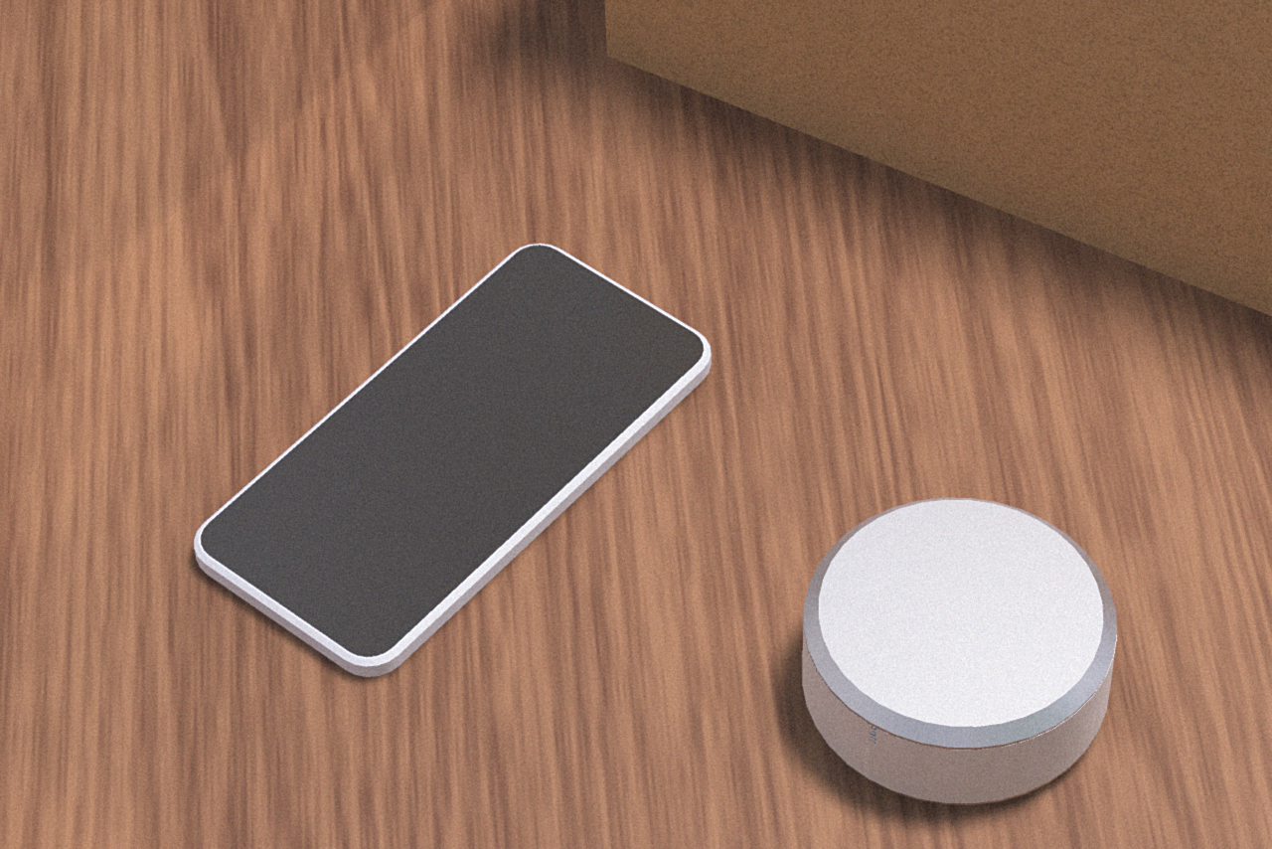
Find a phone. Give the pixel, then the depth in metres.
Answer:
(451, 458), 1.040 metres

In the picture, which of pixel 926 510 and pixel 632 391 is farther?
pixel 632 391

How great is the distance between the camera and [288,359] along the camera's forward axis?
3.534 feet

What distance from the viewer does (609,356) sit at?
106.4 centimetres

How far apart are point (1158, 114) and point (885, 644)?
19.2cm

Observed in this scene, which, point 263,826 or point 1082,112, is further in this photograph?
point 1082,112

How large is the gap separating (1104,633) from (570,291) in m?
0.212

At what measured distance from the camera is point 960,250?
3.608 feet

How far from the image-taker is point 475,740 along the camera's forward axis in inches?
38.80

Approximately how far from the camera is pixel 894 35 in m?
1.080

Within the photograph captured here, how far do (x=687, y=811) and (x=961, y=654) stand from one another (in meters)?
0.086

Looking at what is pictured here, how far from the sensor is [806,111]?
3.695 ft

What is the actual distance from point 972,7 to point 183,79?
267mm

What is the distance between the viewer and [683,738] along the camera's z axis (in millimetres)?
984

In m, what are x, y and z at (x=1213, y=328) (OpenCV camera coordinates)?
(0.174, -0.029, 1.076)

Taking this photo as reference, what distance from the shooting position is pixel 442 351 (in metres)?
1.067

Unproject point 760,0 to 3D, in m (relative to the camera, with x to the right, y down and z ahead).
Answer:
(0.038, -0.131, 1.101)
